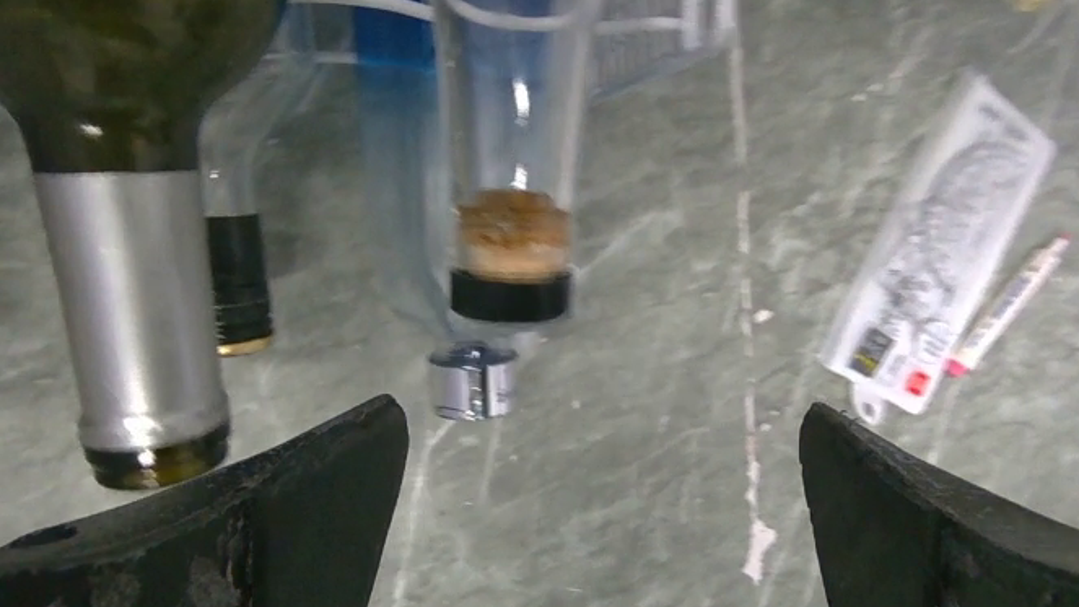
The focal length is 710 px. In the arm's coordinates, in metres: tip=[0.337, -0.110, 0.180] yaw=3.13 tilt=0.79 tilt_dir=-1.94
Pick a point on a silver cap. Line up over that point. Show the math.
Silver cap: at (472, 383)
Where the gripper would land: (486, 301)
Error right in the image ≈ -0.013 m
Error up in the image ≈ -0.024 m
Image right, in the arm's axes = (cos(yaw), sin(yaw)) = (cos(3.13), sin(3.13)) = (-1.000, 0.012)
Image up, in the arm's axes = (-sin(yaw), cos(yaw)) = (-0.012, -1.000)
Move = error right × image right + error up × image up = -0.013 × (-1.000, 0.012) + (-0.024) × (-0.012, -1.000) = (0.013, 0.024) m
Goal = tip + move = (0.337, -0.110) + (0.013, 0.024) = (0.350, -0.086) m
Distance to move = √(0.013² + 0.024²) = 0.027 m
Lined up before the move (within 0.02 m)? 0.027 ≥ 0.02, so no
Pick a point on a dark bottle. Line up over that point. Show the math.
Dark bottle: at (106, 91)
Where the gripper would land: (486, 301)
Error right in the image ≈ -0.091 m
Error up in the image ≈ 0.062 m
Image right, in the arm's axes = (cos(yaw), sin(yaw)) = (cos(3.13), sin(3.13)) = (-1.000, 0.012)
Image up, in the arm's axes = (-sin(yaw), cos(yaw)) = (-0.012, -1.000)
Move = error right × image right + error up × image up = -0.091 × (-1.000, 0.012) + 0.062 × (-0.012, -1.000) = (0.090, -0.063) m
Goal = tip + move = (0.337, -0.110) + (0.090, -0.063) = (0.427, -0.173) m
Distance to move = √(0.090² + (-0.063)²) = 0.110 m
Lined up before the move (within 0.02 m)? 0.110 ≥ 0.02, so no
